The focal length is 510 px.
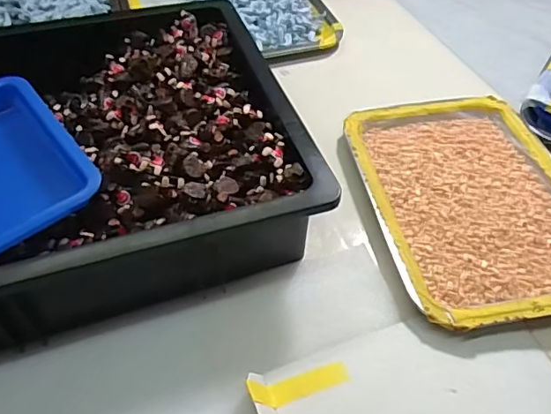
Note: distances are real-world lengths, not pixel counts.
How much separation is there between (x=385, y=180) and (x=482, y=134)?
0.434 feet

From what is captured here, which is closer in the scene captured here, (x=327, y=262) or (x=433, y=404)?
(x=433, y=404)

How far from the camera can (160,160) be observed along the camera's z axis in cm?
41.6

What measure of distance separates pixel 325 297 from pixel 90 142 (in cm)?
24.1

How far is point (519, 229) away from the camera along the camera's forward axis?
42.6 cm

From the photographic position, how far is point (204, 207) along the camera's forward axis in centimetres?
37.8

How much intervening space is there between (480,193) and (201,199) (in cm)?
25.5

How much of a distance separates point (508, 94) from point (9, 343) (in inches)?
22.58

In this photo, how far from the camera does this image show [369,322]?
14.99 inches

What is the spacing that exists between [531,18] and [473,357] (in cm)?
54.8

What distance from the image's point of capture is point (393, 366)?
0.36m

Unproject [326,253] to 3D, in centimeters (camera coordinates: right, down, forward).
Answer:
(4.3, 3.9, 42.1)

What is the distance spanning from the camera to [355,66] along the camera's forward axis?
635 mm

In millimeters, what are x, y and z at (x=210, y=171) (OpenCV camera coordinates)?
(-51, -28, 401)

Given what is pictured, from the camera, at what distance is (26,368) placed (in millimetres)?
354

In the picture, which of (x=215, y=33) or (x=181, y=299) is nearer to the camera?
(x=181, y=299)

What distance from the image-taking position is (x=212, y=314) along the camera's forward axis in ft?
1.25

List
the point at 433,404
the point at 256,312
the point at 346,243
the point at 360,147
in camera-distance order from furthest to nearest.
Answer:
the point at 360,147
the point at 346,243
the point at 256,312
the point at 433,404

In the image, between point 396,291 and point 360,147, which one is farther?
point 360,147

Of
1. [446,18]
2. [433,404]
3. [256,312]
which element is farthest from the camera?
[446,18]

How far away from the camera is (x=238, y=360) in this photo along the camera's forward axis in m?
0.36

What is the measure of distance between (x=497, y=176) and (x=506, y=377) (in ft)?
0.65

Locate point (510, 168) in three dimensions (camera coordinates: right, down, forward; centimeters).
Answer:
(23.0, -3.8, 48.3)
